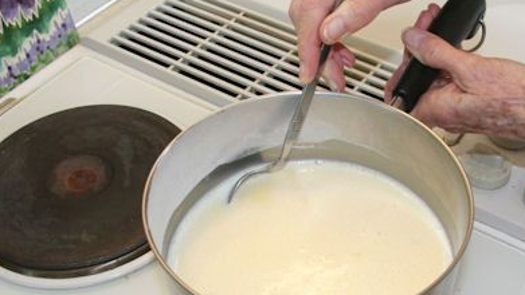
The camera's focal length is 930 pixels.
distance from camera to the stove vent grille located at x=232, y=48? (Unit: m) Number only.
0.815
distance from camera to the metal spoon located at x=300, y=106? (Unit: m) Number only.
0.610
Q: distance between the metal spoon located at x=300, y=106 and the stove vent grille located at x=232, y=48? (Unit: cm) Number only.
22.4
